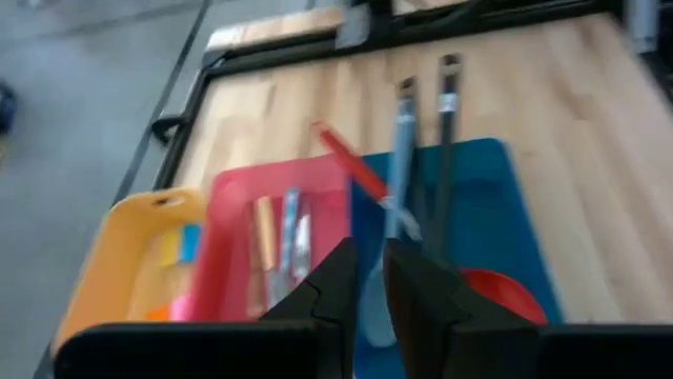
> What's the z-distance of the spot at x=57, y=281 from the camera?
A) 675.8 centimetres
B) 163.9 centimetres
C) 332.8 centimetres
B)
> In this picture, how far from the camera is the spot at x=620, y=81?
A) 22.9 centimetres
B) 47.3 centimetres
B)
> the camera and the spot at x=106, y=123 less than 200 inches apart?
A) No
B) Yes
B)
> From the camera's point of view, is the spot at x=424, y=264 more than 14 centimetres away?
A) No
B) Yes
A)
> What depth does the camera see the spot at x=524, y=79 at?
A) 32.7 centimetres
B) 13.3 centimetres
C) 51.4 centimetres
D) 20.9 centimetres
C)
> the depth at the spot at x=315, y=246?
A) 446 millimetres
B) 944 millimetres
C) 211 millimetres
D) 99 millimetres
A)
